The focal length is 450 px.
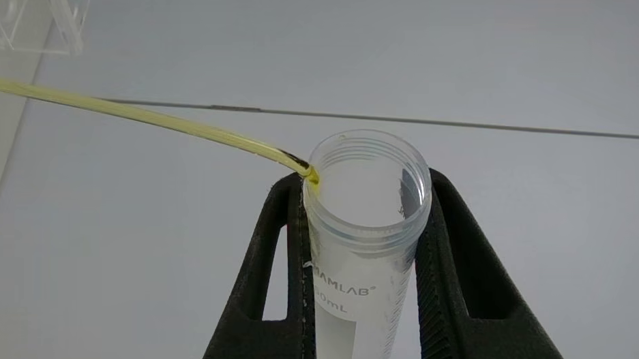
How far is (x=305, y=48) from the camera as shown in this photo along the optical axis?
47.2 cm

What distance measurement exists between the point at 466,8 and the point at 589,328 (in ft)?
1.22

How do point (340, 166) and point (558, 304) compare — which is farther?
point (558, 304)

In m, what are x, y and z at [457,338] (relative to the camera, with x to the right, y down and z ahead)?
(0.033, 0.038, 0.105)

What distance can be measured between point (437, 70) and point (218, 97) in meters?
0.23

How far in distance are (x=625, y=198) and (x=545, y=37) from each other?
212 millimetres

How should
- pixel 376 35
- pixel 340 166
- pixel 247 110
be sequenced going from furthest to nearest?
pixel 376 35, pixel 247 110, pixel 340 166

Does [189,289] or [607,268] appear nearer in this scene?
[189,289]

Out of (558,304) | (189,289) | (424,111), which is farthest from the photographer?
(424,111)

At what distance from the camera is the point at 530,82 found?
1.594ft

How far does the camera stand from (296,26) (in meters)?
0.48

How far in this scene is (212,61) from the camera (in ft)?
1.45

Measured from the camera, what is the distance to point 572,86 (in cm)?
48.9

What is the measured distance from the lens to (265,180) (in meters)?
0.38

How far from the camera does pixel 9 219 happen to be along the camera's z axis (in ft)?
1.08

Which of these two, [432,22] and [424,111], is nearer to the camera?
[424,111]

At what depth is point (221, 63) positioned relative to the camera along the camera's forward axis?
0.44 meters

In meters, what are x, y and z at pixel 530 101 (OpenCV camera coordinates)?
(0.224, -0.083, 0.473)

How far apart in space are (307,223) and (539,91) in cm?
42.2

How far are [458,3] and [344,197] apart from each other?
458mm

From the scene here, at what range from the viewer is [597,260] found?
0.39 meters

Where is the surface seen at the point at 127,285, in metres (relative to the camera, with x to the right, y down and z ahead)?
(-0.139, 0.076, 0.317)

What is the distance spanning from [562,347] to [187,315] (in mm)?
292
